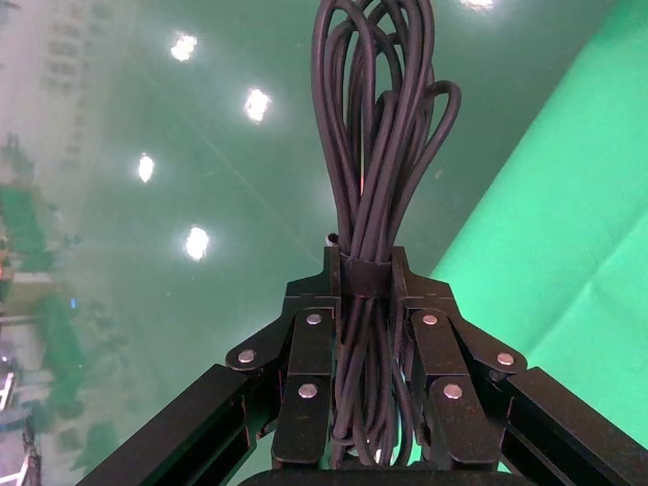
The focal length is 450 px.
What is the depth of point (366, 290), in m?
0.152
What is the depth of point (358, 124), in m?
0.152
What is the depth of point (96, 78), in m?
0.927
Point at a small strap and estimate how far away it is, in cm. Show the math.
Position in the image: (365, 275)
Endpoints: (341, 275), (390, 277)
Size in the image = sqrt((390 - 341)^2 + (277 - 275)^2) = 49 px
Real size: about 1.6 cm
Depth = focal length * real size / size in the image = 450 * 1.6 / 49 = 14.7 cm
